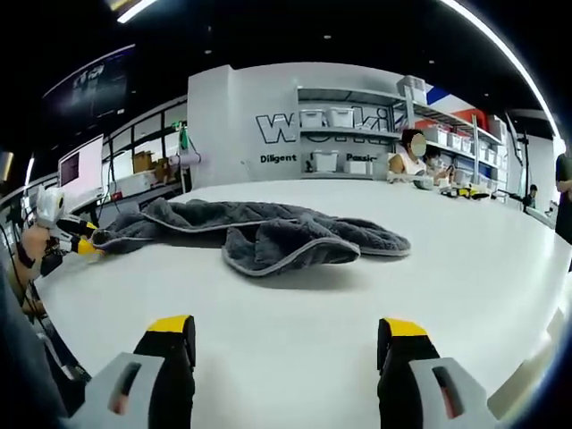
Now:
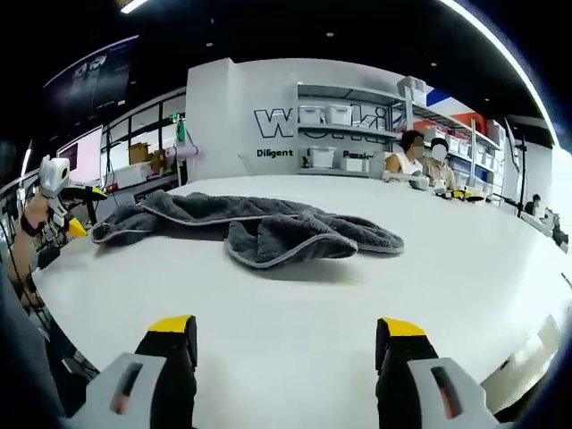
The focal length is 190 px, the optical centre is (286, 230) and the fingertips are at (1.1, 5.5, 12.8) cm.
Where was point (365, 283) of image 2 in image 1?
[369, 288]
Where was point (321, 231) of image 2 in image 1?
[320, 235]
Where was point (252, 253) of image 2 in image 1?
[249, 260]
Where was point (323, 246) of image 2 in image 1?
[322, 251]
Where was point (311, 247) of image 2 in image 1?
[309, 252]
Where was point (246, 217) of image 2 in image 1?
[243, 223]
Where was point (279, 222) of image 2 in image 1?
[276, 227]
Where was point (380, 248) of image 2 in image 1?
[384, 251]
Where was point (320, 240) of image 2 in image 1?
[319, 245]
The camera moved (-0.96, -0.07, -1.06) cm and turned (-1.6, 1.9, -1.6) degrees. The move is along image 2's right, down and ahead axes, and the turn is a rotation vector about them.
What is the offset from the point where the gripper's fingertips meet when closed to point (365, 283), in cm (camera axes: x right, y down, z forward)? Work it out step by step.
Same point in image 1: (369, 288)
Lens distortion: small
Without the rotation = (369, 288) rotated by (1.6, -1.9, 1.6) degrees = (359, 284)
Shift in x = 359 - 365 = -6 px, too small to triangulate
Depth by eye ≈ 19.1 cm
Right of the camera ≈ 8.6 cm
Down from the camera ≈ 5.9 cm
Offset = (right, down, depth) - fingertips = (8.6, 5.9, 19.1) - (1.1, 5.5, 12.8) = (7.5, 0.4, 6.3) cm
Is that point where the fingertips would close? no
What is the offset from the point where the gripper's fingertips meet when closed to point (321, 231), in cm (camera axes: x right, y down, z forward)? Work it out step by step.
Same point in image 1: (320, 235)
Lens distortion: small
Without the rotation = (320, 235) rotated by (1.6, -1.9, 1.6) degrees = (313, 231)
Shift in x = 313 - 321 = -8 px, too small to triangulate
Depth by eye ≈ 21.9 cm
Right of the camera = (x - centre x) * depth / focal length = (321 - 286) * 21.9 / 190 = 4.0 cm
Down from the camera = (y - centre y) * depth / focal length = (231 - 230) * 21.9 / 190 = 0.1 cm
Offset = (right, down, depth) - fingertips = (4.0, 0.1, 21.9) - (1.1, 5.5, 12.8) = (2.9, -5.4, 9.1) cm
Is that point where the fingertips would close? no
